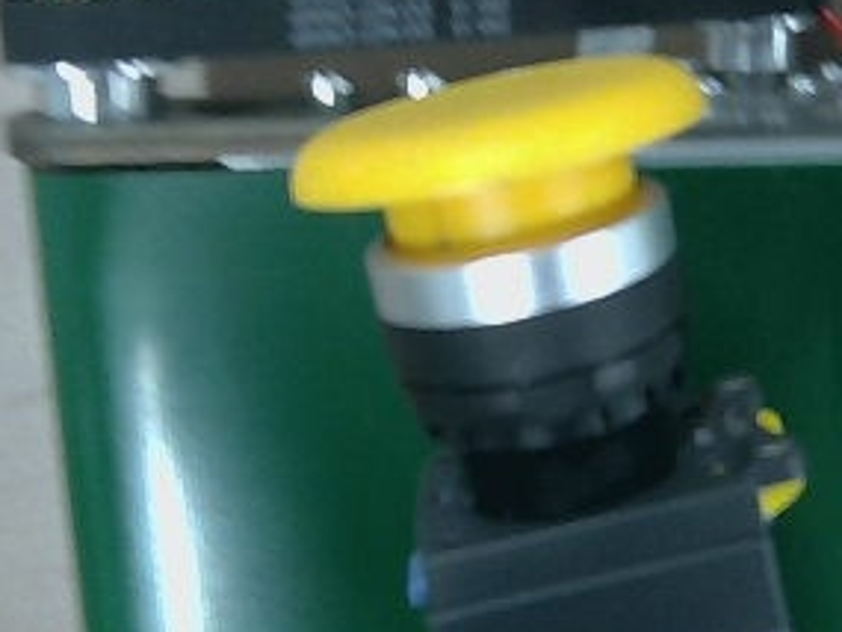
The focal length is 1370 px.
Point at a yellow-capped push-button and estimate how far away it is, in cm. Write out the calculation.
Pixel: (506, 158)
Opposite edges: (300, 204), (701, 117)
Apparent size = sqrt((701 - 300)^2 + (204 - 117)^2) = 410 px
True size: about 4.3 cm
Depth = focal length * true size / apparent size = 1370 * 4.3 / 410 = 14.4 cm
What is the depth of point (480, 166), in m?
0.133
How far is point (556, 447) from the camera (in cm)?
14.2
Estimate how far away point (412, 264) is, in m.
0.138
